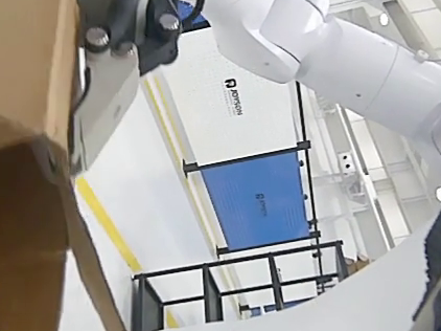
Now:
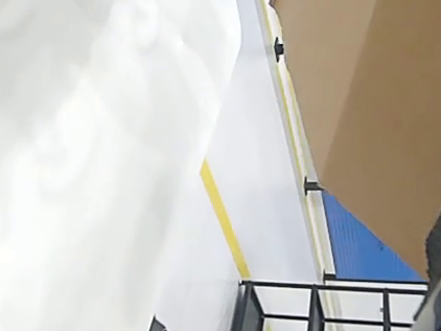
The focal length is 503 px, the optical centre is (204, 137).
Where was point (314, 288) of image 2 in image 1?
[205, 267]
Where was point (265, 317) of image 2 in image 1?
[165, 306]
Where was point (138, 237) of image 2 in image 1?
out of view
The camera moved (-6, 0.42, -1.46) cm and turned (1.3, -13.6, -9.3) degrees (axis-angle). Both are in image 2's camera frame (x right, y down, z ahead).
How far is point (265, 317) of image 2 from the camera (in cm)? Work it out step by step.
In image 1: (165, 306)
Lens distortion: small
With the camera's turn undone = (165, 306) rotated by (-1.3, 13.6, 9.3) degrees = (257, 321)
Parallax in x = 257 - 265 = -8 px, too small to triangulate
Estimated depth: about 274.1 cm
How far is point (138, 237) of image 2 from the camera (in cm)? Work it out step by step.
In image 1: out of view, so can't triangulate
Estimated depth: about 41.1 cm
